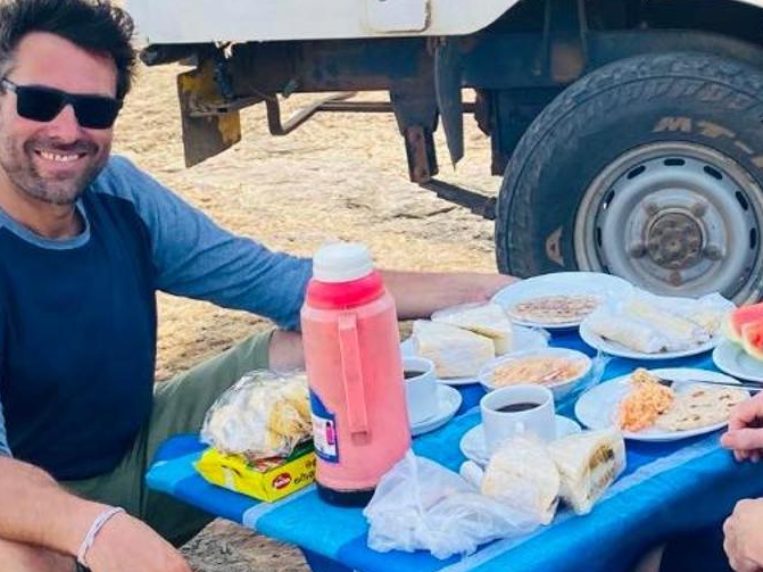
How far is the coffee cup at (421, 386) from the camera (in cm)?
237.7
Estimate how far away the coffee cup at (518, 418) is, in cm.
218.9
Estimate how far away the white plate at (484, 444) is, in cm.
214.6
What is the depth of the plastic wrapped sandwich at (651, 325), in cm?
261.7
